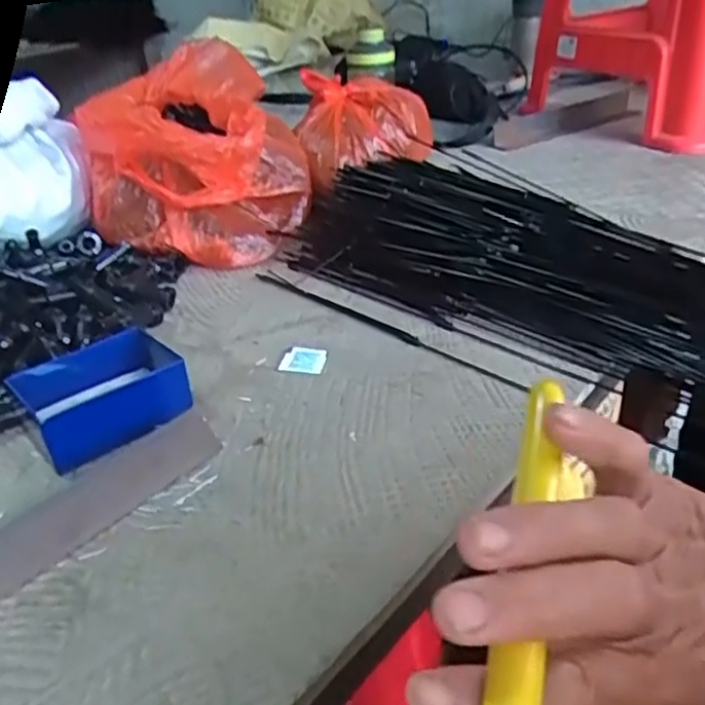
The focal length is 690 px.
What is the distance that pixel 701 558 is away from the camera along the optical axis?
0.216 meters

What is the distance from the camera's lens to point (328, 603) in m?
0.367

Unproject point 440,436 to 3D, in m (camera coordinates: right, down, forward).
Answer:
(0.062, 0.059, 0.487)

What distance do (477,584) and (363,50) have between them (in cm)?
109.8

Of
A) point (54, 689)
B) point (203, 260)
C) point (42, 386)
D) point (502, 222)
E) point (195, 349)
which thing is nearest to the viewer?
point (54, 689)

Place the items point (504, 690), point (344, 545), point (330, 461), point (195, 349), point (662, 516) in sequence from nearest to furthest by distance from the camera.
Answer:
point (504, 690)
point (662, 516)
point (344, 545)
point (330, 461)
point (195, 349)

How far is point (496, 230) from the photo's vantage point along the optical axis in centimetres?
69.2

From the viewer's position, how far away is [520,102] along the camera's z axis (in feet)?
4.707

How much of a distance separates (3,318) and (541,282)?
48.6cm

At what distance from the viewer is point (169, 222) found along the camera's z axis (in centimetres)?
78.5

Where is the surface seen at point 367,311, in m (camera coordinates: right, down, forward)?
(0.015, -0.040, 0.683)

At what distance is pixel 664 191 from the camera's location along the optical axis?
86.9 cm

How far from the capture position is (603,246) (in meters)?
0.677

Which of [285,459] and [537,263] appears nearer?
[285,459]

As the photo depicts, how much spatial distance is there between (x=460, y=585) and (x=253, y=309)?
54.9 centimetres

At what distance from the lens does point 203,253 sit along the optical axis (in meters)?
0.780

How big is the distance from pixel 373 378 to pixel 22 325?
32.8cm

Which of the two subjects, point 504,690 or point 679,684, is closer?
point 504,690

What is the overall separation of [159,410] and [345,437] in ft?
0.463

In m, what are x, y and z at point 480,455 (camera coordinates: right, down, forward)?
(0.086, 0.069, 0.467)

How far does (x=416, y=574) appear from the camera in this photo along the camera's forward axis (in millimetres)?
379

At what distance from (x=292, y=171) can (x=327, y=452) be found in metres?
0.470

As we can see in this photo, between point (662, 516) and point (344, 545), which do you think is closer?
point (662, 516)
